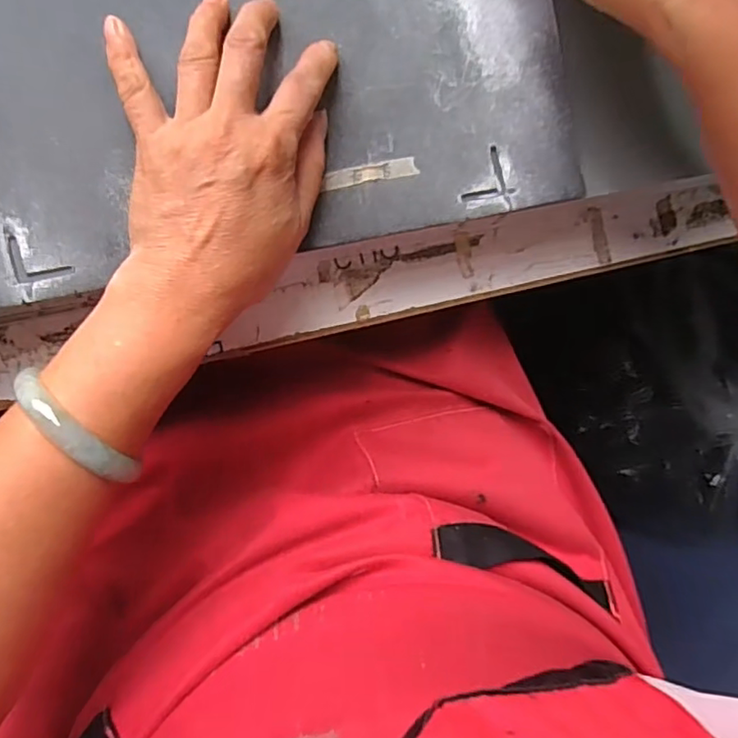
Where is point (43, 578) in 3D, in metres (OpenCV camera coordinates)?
(-0.133, 0.084, 0.230)

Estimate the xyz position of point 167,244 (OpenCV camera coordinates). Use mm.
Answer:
(-92, -57, 256)

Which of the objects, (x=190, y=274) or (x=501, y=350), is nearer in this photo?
(x=190, y=274)

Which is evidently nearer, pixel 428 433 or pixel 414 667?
pixel 414 667

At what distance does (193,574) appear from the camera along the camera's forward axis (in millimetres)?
355

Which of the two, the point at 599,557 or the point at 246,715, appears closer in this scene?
the point at 246,715

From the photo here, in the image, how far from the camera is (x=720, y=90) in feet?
0.90

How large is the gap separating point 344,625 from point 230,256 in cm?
18.7

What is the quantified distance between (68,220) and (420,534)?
9.87 inches

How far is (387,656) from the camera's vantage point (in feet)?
0.93

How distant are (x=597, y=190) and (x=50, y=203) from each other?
0.29 meters

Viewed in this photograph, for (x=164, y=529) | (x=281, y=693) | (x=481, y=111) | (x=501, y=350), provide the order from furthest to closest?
(x=501, y=350) > (x=164, y=529) > (x=481, y=111) > (x=281, y=693)

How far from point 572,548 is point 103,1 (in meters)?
0.42

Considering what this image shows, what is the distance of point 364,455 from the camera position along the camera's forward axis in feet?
1.32

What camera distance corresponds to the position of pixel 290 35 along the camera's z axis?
0.971 ft

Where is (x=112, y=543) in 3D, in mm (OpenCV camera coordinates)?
(-161, 106, 354)

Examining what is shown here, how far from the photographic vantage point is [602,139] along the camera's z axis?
354 millimetres

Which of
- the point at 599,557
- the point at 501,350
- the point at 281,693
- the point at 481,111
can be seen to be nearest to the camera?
the point at 281,693

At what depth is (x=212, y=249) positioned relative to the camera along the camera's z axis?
0.26 metres

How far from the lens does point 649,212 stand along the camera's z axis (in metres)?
0.42

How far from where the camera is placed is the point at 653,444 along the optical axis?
0.80 meters

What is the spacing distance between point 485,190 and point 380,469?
0.595ft

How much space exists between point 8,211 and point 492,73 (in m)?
0.26
